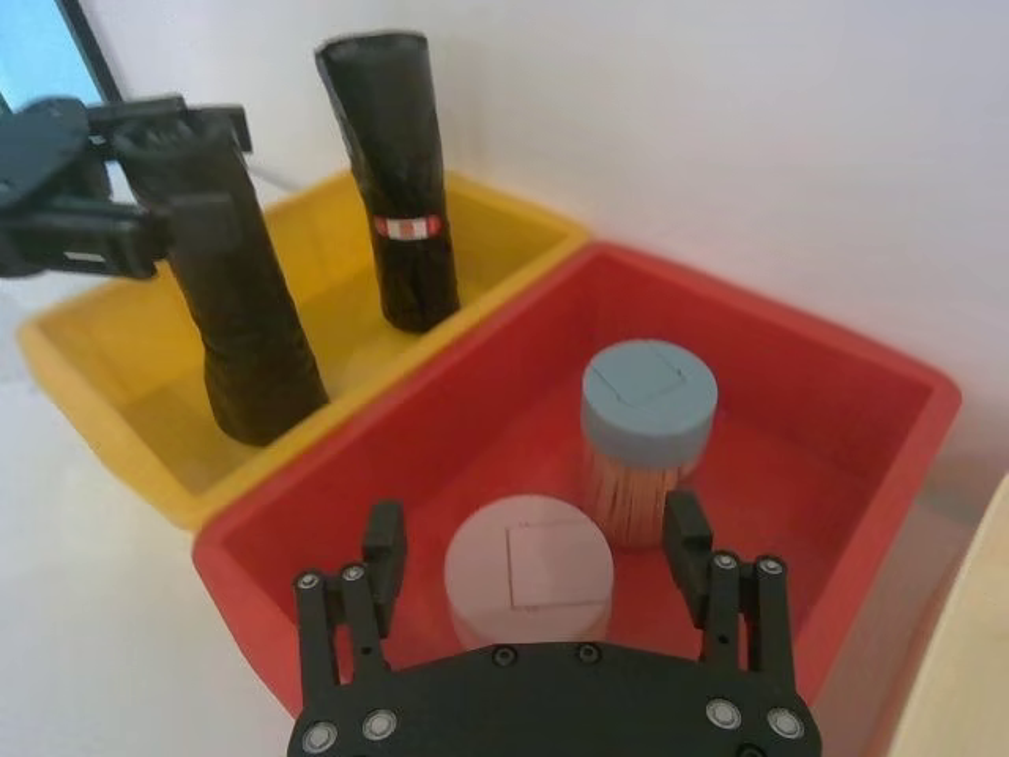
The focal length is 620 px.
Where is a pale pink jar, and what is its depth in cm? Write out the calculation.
Pixel: (528, 578)
Edge pixels: (444, 574), (613, 563)
Size in the image = √((613 - 444)² + (574 - 563)²) = 169 px
Real size ≈ 4.8 cm
Distance = focal length · real size / size in the image = 620 · 4.8 / 169 = 17.6 cm
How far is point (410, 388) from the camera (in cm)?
24.8
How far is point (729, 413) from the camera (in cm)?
30.8
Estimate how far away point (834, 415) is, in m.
0.271
